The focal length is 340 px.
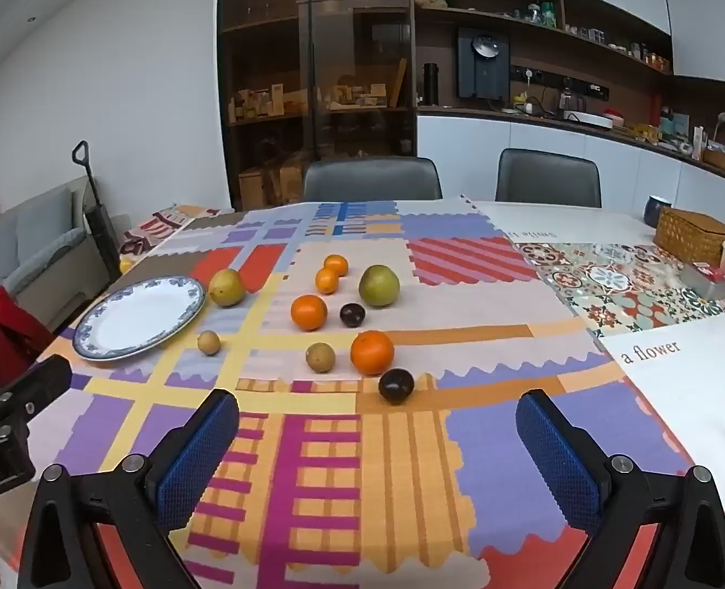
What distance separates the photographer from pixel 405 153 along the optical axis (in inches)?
55.13

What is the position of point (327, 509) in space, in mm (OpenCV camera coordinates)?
(-25, 143, 191)

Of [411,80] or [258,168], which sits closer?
[411,80]

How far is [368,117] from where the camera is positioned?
4.348 feet

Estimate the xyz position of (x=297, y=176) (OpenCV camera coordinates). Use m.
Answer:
(-0.302, -0.539, 1.455)

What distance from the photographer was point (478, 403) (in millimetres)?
264

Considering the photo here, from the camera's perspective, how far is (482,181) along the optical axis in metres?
1.259

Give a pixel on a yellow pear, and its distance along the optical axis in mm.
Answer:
(226, 288), 397 mm

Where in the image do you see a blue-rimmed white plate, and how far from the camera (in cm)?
[141,317], 39.8 cm

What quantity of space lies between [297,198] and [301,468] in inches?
56.09

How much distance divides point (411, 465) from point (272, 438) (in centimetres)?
11.0

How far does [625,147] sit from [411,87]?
105.4 centimetres

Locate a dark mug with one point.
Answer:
(657, 210)

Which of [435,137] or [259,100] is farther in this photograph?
[259,100]

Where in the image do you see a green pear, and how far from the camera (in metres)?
(379,285), 0.379 metres

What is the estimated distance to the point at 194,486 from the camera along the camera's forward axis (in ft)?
0.237

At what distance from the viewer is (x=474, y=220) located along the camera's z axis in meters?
0.678

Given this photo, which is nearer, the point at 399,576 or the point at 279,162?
the point at 399,576

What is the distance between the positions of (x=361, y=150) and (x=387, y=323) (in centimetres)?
124.3

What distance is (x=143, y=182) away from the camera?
1631 millimetres

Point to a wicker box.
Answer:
(692,235)

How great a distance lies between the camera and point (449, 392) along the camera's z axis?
278 millimetres
